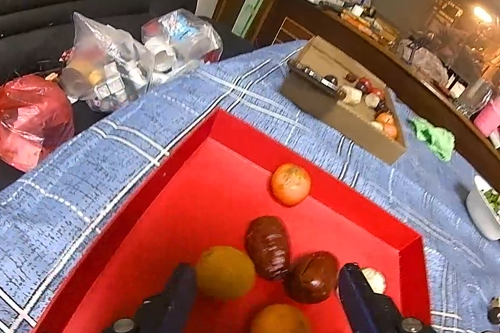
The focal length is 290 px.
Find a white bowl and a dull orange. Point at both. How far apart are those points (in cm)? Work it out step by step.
White bowl: at (485, 213), depth: about 41.5 cm
Dull orange: at (224, 272), depth: about 15.0 cm
Difference in the image plane: about 42.3 cm
Depth difference = 41.5 - 15.0 = 26.5 cm
Distance = sqrt(difference in the image plane^2 + depth difference^2) = sqrt(42.3^2 + 26.5^2) = 49.9 cm
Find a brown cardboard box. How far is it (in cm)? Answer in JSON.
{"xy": [343, 108], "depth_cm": 36.5}
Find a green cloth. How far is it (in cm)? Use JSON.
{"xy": [432, 138], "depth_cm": 57.4}
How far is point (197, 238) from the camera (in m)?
0.183
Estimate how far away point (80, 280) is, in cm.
11.2
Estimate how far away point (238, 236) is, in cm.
20.0
